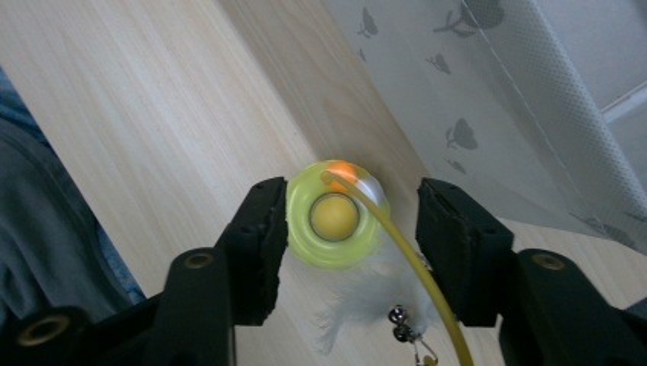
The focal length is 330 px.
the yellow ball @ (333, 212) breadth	3.5 centimetres
